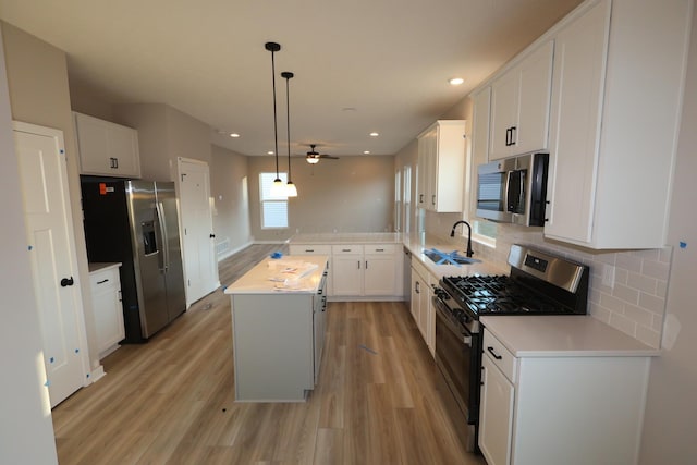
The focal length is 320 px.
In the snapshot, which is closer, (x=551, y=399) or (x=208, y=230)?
(x=551, y=399)

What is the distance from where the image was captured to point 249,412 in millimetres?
2395

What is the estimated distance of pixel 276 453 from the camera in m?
2.00

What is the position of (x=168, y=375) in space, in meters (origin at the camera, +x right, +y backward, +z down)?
(-1.63, -2.88, 1.29)

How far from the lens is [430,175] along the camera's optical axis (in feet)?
12.8

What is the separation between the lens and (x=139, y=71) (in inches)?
114

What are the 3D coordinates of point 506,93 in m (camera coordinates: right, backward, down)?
(1.06, -2.13, -0.93)

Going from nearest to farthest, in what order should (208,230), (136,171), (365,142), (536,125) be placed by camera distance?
1. (536,125)
2. (136,171)
3. (208,230)
4. (365,142)

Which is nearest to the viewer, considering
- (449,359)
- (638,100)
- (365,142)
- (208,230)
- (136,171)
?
(638,100)

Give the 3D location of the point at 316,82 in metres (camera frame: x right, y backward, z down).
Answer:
(-0.32, -3.13, -1.48)

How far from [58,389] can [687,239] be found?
4015 millimetres

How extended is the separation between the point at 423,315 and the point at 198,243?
11.2ft

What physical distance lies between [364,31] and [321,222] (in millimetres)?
7581

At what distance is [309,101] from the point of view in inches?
149

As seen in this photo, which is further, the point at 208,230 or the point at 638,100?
the point at 208,230

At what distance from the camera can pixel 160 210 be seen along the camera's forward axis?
369 centimetres

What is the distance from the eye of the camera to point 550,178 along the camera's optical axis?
1.70 metres

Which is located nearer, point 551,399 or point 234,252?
point 551,399

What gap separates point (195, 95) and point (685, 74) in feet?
12.9

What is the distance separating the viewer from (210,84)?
3.20 metres

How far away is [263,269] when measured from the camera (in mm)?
2988

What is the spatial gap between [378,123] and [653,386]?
4.38 m

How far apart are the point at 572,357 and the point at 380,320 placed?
8.95 feet
